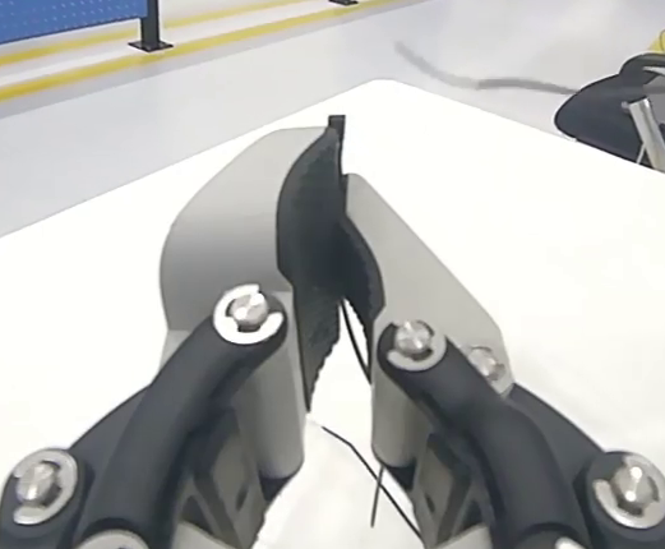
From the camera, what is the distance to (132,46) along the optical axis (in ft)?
7.95

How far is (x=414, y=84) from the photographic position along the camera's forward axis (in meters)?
2.47

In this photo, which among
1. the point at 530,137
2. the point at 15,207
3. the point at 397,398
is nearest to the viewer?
the point at 397,398

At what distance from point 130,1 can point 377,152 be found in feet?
6.76

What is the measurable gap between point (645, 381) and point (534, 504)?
1.200 ft

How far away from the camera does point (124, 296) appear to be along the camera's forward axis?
1.308ft

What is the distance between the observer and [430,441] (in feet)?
0.29

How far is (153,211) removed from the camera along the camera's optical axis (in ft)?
1.56

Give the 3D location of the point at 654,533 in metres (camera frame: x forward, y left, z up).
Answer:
(0.073, -0.036, -0.029)

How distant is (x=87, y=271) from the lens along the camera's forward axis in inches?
16.25

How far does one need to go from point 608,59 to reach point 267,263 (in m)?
3.31

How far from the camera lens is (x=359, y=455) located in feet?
1.07

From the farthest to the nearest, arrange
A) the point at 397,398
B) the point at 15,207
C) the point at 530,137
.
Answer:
the point at 15,207, the point at 530,137, the point at 397,398

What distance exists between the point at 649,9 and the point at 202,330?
448.3 centimetres

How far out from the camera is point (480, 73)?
103.26 inches

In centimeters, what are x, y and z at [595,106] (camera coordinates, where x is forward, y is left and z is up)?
(106.7, -47.4, 29.9)

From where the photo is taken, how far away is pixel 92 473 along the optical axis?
81mm

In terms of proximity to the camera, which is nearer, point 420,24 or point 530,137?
point 530,137

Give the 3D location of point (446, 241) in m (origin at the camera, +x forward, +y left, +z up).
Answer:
(0.488, -0.091, 0.026)

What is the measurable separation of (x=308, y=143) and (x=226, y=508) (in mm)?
63

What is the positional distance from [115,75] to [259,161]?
2.33 m

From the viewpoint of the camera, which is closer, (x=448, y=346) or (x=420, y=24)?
(x=448, y=346)
